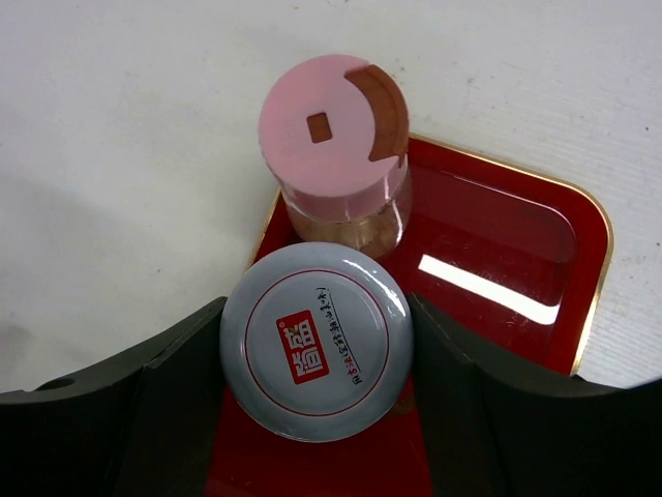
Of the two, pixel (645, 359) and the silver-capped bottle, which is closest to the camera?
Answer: silver-capped bottle
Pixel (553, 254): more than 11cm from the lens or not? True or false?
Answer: True
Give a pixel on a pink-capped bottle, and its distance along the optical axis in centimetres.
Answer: (333, 134), 12.1cm
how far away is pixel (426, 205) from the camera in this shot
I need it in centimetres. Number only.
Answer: 22.7
